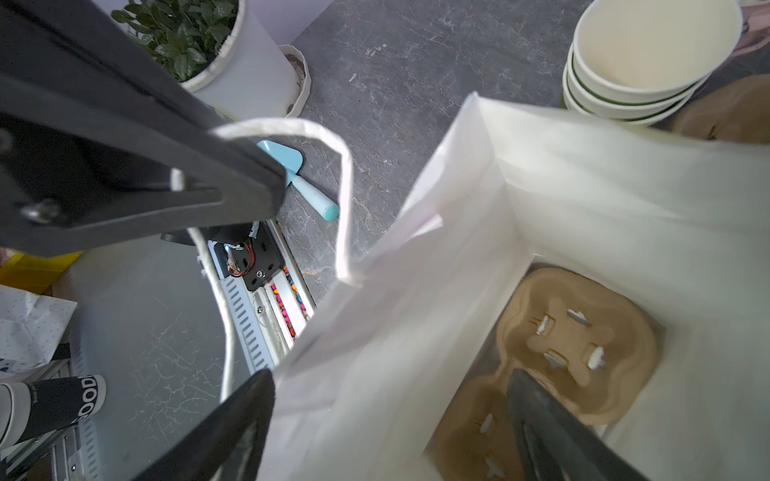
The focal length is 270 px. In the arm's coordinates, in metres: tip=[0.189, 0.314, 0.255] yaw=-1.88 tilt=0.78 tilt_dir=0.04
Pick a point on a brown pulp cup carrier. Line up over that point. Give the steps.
Brown pulp cup carrier: at (575, 346)
Where the gripper would land: (453, 329)
Offset right in the picture ≈ 0.102 m
Offset up in the picture ≈ -0.004 m
Picture right, in the arm's axes = (cos(yaw), sin(yaw)) = (cos(-1.88), sin(-1.88)) = (-0.304, -0.953)
Picture up, in the arm's axes = (-sin(yaw), cos(yaw)) = (0.953, -0.304)
Move = offset right × picture right + offset up × picture up = 0.102 × (-0.304, -0.953) + (-0.004) × (0.953, -0.304) = (-0.035, -0.096) m
Target = tip + move = (0.189, 0.314) + (-0.035, -0.096) = (0.154, 0.218) m
Length of the move = √((-0.035)² + (-0.096)²) = 0.102 m
Lined up to begin with (within 0.02 m)? 0.102 ≥ 0.02, so no
